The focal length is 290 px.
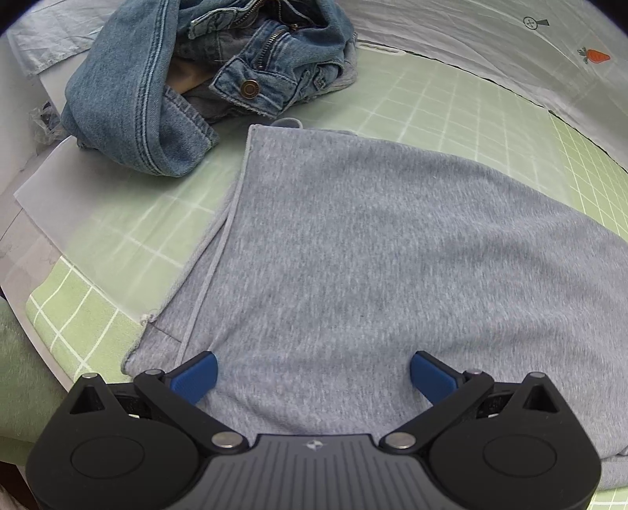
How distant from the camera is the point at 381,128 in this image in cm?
25.3

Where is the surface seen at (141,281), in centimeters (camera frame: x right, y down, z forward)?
(-11.8, -0.3, 17.7)

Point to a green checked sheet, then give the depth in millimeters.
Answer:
(451, 102), 295 millimeters

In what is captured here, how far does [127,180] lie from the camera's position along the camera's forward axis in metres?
0.225

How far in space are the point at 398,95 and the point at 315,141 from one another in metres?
0.182

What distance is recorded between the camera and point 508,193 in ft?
0.640

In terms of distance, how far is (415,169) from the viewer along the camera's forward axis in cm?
20.1

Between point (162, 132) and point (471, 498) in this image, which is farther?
point (162, 132)

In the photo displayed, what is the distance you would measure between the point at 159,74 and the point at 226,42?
0.068 m

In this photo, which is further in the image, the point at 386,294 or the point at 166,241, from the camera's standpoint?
the point at 166,241

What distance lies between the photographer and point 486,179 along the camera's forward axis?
199 mm

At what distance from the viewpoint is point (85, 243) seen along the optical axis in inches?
7.61

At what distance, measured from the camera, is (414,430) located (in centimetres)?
6.4

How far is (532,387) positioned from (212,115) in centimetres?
32.7

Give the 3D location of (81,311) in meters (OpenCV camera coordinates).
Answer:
(-0.172, 0.018, 0.167)

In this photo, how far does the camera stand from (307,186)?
199mm

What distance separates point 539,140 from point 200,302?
1.473ft

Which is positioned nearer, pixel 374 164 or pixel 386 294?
pixel 386 294
